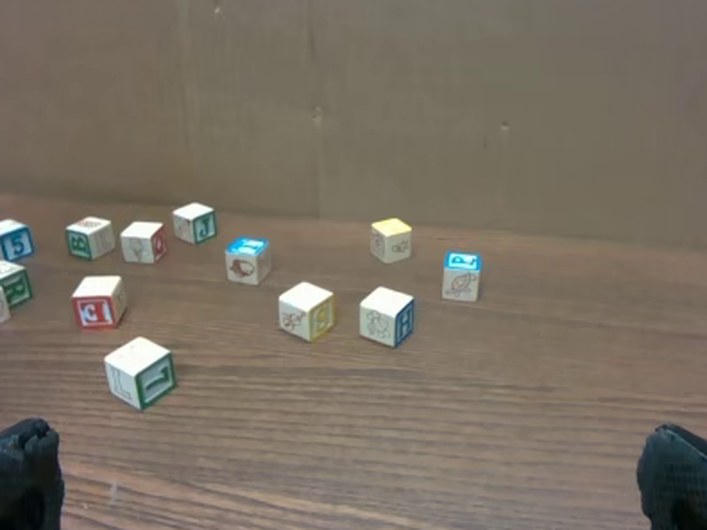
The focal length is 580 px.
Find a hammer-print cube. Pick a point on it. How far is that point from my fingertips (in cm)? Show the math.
Where the fingertips would meet: at (362, 452), depth ≈ 9.5 cm
Hammer-print cube: at (101, 294), depth ≈ 44.3 cm
Ahead = object depth − fingertip depth = 44.3 − 9.5 = 34.8 cm
Right of the fingertips ≈ -20.1 cm
Down from the fingertips ≈ 0.7 cm
Distance = √(ahead² + right² + down²) = √(34.8² + (-20.1)² + 0.7²) = 40.2 cm
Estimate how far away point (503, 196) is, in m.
0.611
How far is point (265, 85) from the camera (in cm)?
60.9
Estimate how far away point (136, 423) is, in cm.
36.0
